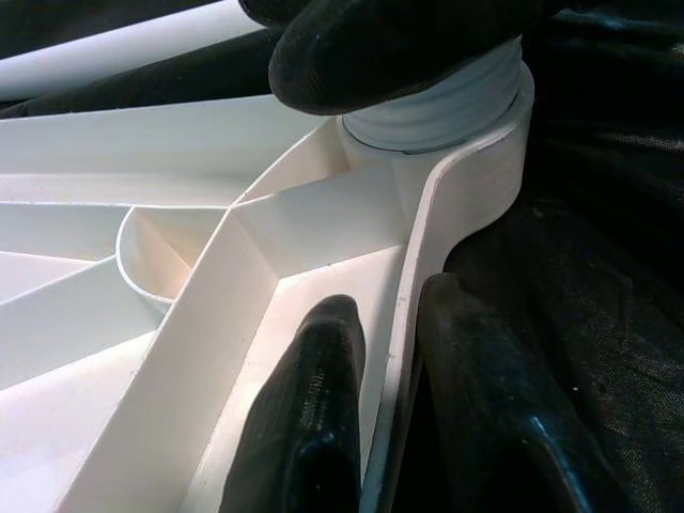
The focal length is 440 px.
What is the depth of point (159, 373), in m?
0.11
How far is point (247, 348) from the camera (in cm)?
14.4
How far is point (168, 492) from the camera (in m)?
0.11
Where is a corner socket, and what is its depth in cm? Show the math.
Pixel: (449, 112)
Endpoints: (366, 145), (523, 75)
Span in the image = √((523 - 366)² + (145 - 75)²) = 172 px
Actual span ≈ 4.7 cm
Distance from the camera = focal length · actual span / span in the image = 440 · 4.7 / 172 = 12.0 cm
